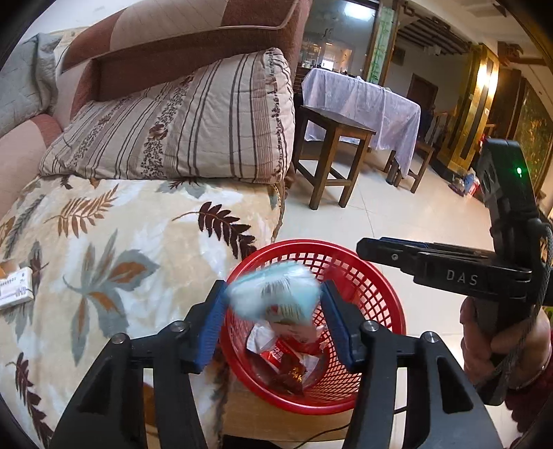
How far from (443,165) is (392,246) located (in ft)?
11.550

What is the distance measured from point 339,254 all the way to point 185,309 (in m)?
0.195

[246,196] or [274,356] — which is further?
[246,196]

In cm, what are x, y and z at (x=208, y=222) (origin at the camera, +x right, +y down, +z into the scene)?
(-9.1, -1.0, 28.3)

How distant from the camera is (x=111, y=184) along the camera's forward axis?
1.066 feet

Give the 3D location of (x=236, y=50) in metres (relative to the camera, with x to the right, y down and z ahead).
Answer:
(-0.093, -0.433, 0.369)

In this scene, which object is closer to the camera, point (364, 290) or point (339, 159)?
point (364, 290)

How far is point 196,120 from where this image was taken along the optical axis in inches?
13.54

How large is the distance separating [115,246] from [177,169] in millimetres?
181

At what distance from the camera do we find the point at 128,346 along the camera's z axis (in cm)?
6.0

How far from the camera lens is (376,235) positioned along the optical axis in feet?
3.337

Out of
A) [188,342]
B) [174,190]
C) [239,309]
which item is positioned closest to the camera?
[188,342]

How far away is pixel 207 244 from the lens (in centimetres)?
25.7

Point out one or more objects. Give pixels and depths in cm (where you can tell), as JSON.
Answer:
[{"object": "leaf-patterned bed cover", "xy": [104, 242], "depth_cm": 22.2}, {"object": "white box", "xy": [14, 287]}, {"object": "striped pillow", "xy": [180, 128], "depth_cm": 34.7}, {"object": "teal tissue pack", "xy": [273, 294], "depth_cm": 11.1}, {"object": "red mesh basket", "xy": [373, 287]}, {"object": "wooden stool", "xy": [328, 155], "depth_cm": 90.2}]

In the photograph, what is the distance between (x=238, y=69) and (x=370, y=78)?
267.6 cm

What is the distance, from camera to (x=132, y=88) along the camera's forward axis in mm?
448

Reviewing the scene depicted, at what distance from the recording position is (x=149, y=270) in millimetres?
208

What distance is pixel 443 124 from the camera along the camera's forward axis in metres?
2.982
